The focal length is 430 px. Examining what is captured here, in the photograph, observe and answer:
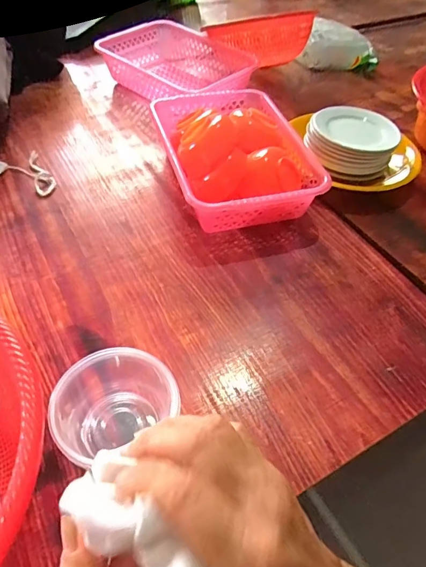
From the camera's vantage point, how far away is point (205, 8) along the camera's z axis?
133.1 centimetres

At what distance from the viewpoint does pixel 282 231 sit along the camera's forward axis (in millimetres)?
654

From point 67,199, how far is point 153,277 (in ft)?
0.722

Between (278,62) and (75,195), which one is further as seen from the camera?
(278,62)

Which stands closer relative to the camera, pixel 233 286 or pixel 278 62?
pixel 233 286

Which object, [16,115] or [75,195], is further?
[16,115]

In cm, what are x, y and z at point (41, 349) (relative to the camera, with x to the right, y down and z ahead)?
(-20.1, 7.7, 50.0)

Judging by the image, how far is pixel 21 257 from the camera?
1.948 feet

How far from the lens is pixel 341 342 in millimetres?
526

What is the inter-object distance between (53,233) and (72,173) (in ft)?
0.475

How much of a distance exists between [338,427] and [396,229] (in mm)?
357

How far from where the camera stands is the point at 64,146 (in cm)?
76.9

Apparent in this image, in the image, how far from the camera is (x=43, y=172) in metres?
0.714

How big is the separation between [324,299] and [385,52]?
0.885m

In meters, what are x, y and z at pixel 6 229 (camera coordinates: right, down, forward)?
(-0.305, -0.081, 0.631)

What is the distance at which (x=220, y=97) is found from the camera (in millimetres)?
780

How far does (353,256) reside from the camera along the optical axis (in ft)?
2.039

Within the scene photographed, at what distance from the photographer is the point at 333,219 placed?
26.42 inches

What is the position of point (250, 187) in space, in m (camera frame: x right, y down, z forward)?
(0.054, -0.139, 0.619)

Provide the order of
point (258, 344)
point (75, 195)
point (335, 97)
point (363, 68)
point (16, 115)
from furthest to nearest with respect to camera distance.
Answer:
1. point (363, 68)
2. point (335, 97)
3. point (16, 115)
4. point (75, 195)
5. point (258, 344)

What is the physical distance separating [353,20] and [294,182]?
0.979 metres

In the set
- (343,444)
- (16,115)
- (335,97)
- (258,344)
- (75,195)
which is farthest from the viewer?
(335,97)

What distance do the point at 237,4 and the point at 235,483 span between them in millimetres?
1750
